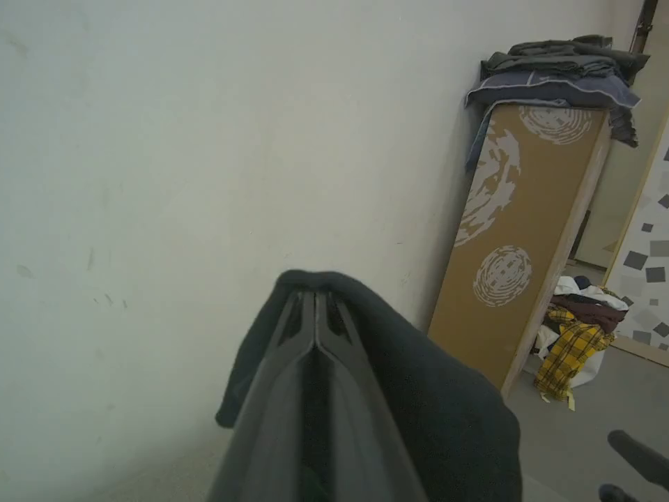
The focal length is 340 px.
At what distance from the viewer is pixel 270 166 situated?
49.5cm

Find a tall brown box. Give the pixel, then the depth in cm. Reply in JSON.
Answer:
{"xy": [523, 231], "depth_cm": 88.1}

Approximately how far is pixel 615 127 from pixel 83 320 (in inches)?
43.02

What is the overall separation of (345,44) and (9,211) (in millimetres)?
481

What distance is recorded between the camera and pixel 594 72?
707mm

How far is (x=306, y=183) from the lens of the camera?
1.820ft

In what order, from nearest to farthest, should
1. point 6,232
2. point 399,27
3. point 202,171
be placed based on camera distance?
point 6,232
point 202,171
point 399,27

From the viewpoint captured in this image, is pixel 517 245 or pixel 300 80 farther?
pixel 517 245

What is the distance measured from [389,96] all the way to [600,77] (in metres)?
0.474

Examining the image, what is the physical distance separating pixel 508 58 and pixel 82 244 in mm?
936

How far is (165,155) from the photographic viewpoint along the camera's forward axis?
15.38 inches

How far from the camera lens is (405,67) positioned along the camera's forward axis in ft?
2.068

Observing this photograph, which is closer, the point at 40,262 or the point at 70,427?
the point at 40,262

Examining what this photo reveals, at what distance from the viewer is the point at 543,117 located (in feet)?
2.658

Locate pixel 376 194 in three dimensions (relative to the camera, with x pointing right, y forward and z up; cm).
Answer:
(8.3, 68.9, 11.4)

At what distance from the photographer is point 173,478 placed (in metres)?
0.437

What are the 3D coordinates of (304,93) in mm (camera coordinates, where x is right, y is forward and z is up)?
(-44, 495, 232)

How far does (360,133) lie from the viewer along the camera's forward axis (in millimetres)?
601
